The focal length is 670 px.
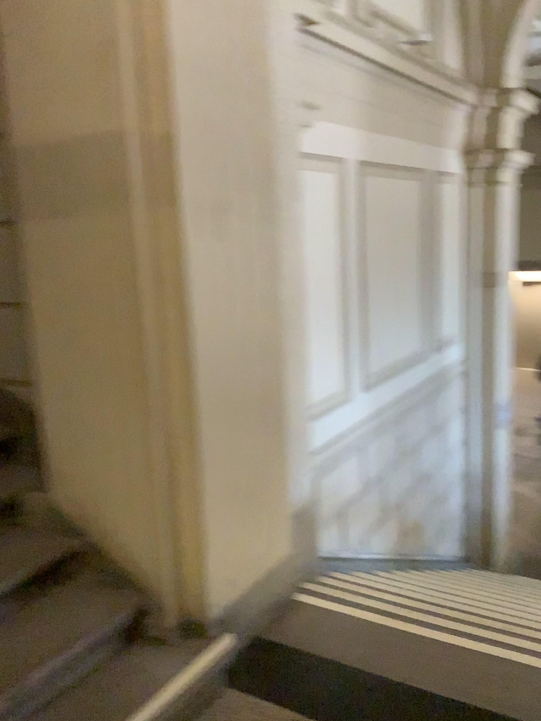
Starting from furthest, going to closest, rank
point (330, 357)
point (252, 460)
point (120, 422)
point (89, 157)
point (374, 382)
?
point (374, 382), point (330, 357), point (252, 460), point (120, 422), point (89, 157)

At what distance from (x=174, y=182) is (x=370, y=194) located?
2.45m

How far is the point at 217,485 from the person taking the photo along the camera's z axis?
7.47ft

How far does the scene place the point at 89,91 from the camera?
6.63 feet

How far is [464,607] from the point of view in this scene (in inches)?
123

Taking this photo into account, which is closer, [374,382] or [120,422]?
[120,422]

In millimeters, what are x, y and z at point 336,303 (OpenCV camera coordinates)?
(384, -328, 3884)

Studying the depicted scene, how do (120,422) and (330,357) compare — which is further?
(330,357)

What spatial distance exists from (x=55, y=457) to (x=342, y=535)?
227cm

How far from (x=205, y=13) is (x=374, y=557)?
3709mm

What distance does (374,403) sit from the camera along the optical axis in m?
4.49

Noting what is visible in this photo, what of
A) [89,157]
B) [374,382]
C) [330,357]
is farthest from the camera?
[374,382]

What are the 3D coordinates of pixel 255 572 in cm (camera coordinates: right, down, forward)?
(-6, 79, 251)

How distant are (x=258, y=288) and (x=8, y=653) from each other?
142 centimetres

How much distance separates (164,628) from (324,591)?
910 mm

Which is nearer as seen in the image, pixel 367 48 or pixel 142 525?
pixel 142 525

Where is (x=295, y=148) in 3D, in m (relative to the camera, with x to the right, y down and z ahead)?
(0.11, -0.95, 2.99)

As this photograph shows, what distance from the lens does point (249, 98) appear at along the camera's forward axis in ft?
7.53

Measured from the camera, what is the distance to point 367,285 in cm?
430

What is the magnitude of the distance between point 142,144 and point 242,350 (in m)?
0.76

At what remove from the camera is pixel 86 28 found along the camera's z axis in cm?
198

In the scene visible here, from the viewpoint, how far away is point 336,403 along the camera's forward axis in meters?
3.98

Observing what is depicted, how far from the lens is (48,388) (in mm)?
2378
